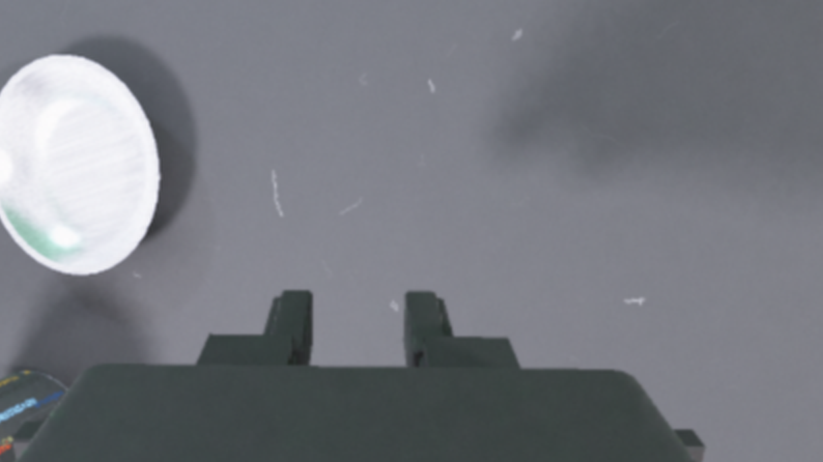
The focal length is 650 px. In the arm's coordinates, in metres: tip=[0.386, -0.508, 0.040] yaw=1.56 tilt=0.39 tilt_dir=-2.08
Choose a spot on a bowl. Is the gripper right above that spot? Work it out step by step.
Bowl: pixel (72, 165)
Where the gripper would land: (432, 255)
Error right in the image ≈ -0.174 m
Error up in the image ≈ 0.031 m
Image right, in the arm's axes = (cos(yaw), sin(yaw)) = (cos(1.56), sin(1.56)) = (0.011, 1.000)
Image up, in the arm's axes = (-sin(yaw), cos(yaw)) = (-1.000, 0.011)
Move = error right × image right + error up × image up = -0.174 × (0.011, 1.000) + 0.031 × (-1.000, 0.011) = (-0.033, -0.174) m
Target = tip + move = (0.386, -0.508) + (-0.033, -0.174) = (0.353, -0.682) m
Length of the move = √((-0.033)² + (-0.174)²) = 0.177 m
Lined up (within 0.02 m)? 0.177 ≥ 0.02, so no
